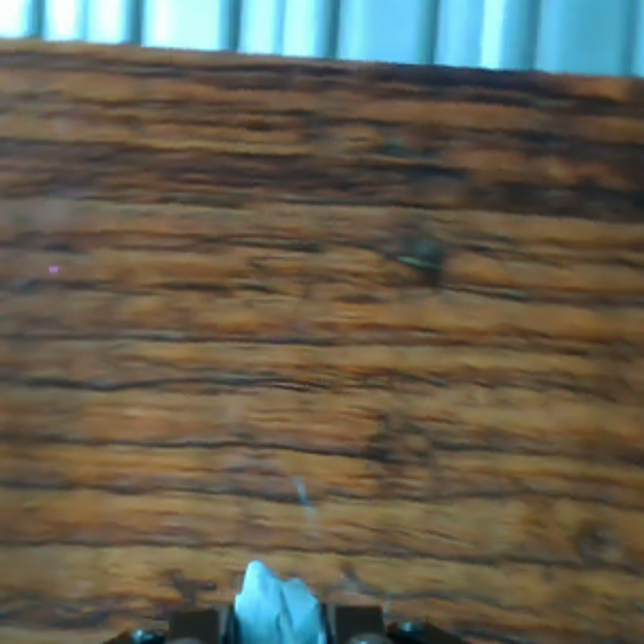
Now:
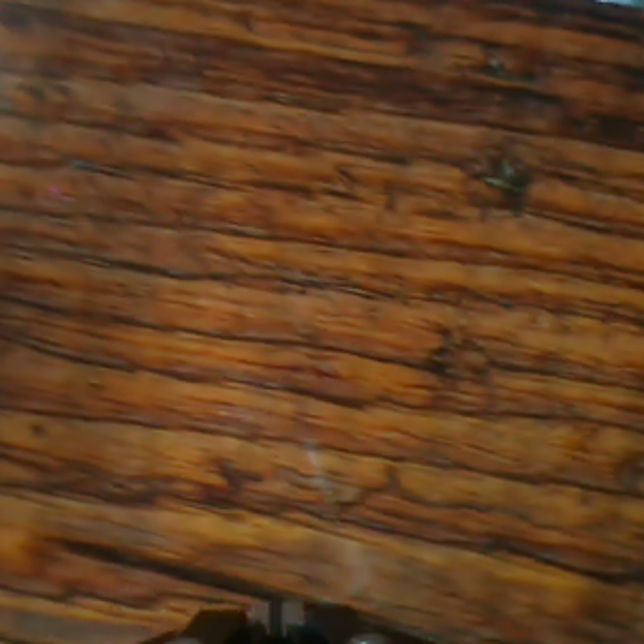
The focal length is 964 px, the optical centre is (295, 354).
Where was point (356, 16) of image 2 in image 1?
[253, 109]
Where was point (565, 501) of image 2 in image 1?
[530, 580]
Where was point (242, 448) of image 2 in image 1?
[193, 557]
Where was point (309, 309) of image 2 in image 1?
[241, 408]
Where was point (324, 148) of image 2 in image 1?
[233, 243]
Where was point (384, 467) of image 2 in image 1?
[339, 562]
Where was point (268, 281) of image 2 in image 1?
[193, 384]
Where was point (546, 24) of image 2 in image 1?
[437, 98]
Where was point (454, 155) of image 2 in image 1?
[365, 237]
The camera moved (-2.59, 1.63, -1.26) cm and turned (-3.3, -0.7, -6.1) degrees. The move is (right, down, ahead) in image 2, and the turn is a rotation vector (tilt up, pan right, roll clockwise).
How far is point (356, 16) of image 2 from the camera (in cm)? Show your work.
In image 1: (253, 109)
Lens distortion: small
Corrected for the turn = (253, 109) rotated by (3.3, 0.7, 6.1) degrees = (294, 47)
Parallax in x = 294 - 356 = -62 px
Pixels from centre = 294 - 295 = -1 px
Depth = (focal length * move right - pixels from centre * move ahead) / parallax = (964 * (-2.59) - (-1) * (-1.26)) / (-62) = (-2496.76 - 1.26) / (-62) = -2498.02 / (-62) = 40.3 cm
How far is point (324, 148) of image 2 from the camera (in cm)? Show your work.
In image 1: (233, 243)
Lens distortion: small
Corrected for the turn = (233, 243) rotated by (3.3, 0.7, 6.1) degrees = (260, 181)
Parallax in x = 260 - 324 = -64 px
Pixels from centre = 260 - 295 = -35 px
Depth = (focal length * move right - pixels from centre * move ahead) / parallax = (964 * (-2.59) - (-35) * (-1.26)) / (-64) = (-2496.76 - 44.1) / (-64) = -2540.86 / (-64) = 39.7 cm
